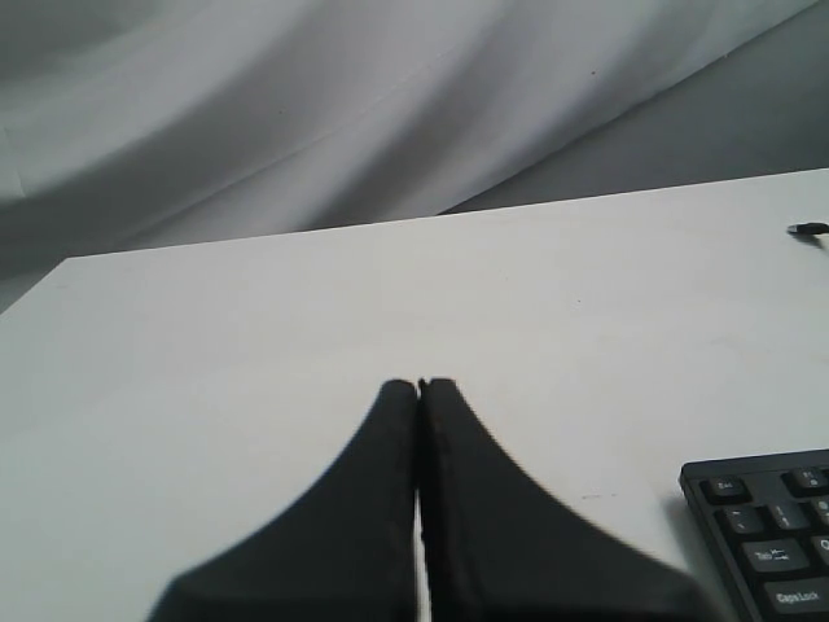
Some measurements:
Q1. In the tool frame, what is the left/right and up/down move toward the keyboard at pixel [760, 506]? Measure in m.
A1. It's 0.147 m to the right and 0.113 m down in the gripper's frame.

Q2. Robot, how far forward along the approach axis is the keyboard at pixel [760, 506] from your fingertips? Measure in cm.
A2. 12.2 cm ahead.

